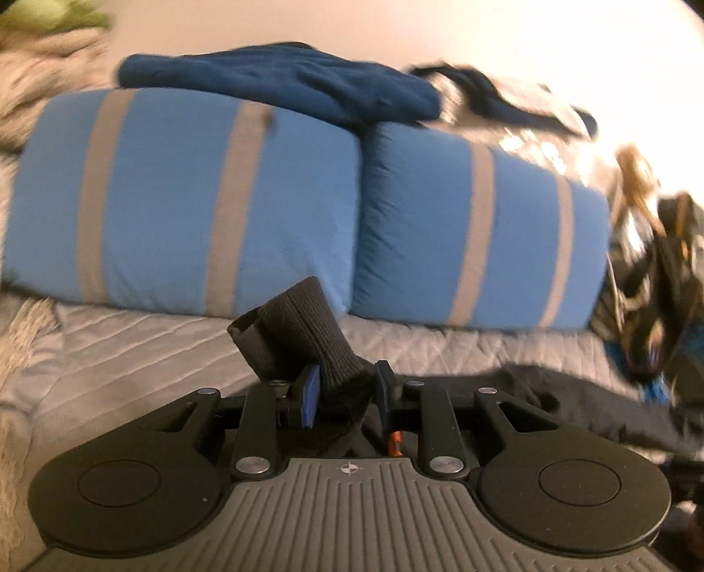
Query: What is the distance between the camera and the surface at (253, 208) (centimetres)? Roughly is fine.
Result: About 40 centimetres.
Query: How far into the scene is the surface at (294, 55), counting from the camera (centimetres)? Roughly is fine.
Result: Somewhere near 45 centimetres.
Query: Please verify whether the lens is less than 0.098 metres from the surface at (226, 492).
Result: Yes
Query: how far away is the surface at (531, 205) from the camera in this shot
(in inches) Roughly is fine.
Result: It's about 19 inches away.
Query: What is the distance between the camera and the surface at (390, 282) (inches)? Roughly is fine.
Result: Looks like 19 inches.
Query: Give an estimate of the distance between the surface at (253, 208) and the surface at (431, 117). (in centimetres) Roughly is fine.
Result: Around 31 centimetres, point to point.
